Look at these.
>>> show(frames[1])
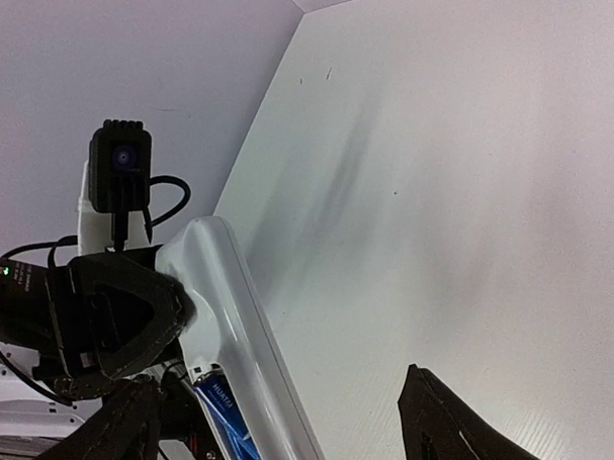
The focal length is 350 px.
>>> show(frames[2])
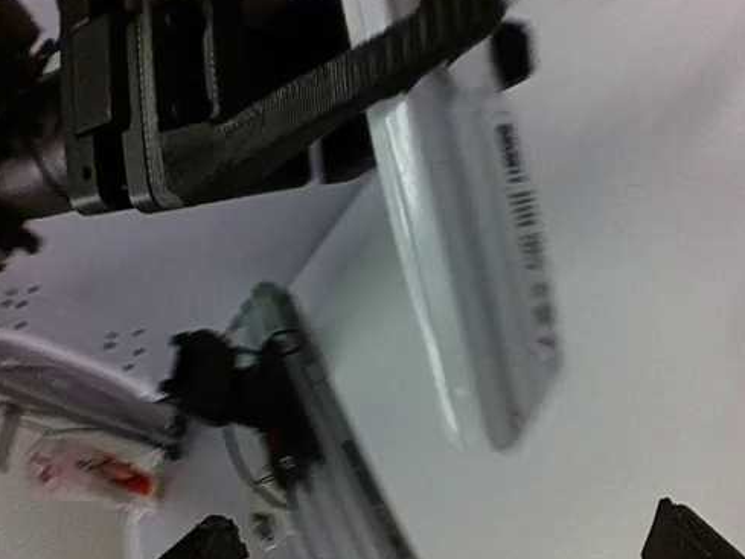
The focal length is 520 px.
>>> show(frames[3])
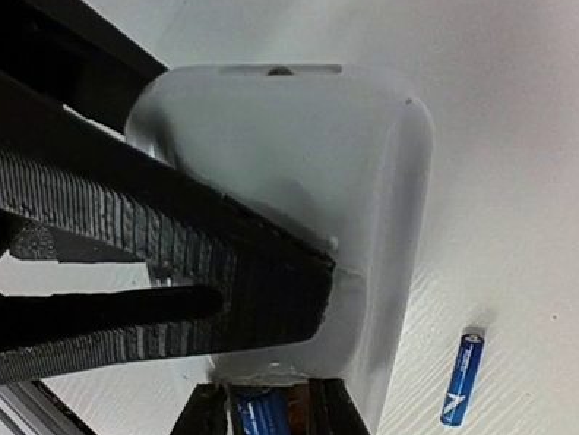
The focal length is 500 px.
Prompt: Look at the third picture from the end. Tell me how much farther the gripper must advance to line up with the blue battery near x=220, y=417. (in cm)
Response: 1 cm.

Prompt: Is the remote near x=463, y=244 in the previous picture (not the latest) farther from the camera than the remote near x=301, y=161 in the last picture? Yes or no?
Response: Yes.

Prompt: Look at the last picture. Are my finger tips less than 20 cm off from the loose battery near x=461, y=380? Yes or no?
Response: Yes.

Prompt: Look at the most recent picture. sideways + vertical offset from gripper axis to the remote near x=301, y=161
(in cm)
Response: Right 1 cm, up 6 cm.

